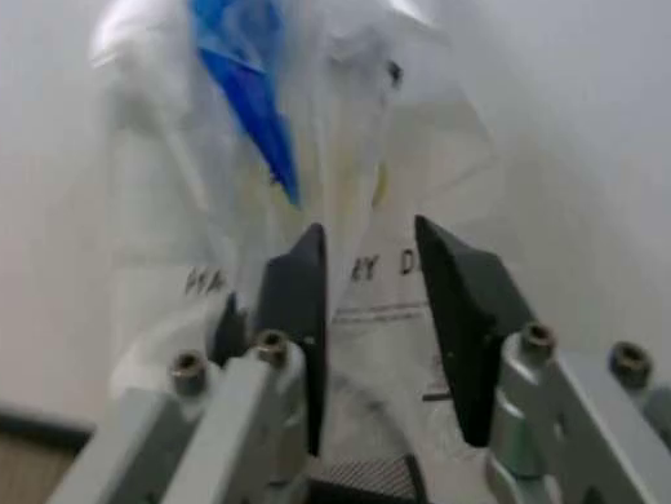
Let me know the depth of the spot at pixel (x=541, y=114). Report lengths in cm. About 36.2 cm
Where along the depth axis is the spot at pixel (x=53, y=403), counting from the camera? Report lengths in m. About 0.657 m
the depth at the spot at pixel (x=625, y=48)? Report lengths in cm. About 33.4 cm
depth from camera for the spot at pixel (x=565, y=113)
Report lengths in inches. About 14.1 in
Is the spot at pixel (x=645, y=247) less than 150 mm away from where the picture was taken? Nope
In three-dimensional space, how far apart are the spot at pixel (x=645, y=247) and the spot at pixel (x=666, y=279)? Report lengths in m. About 0.029 m
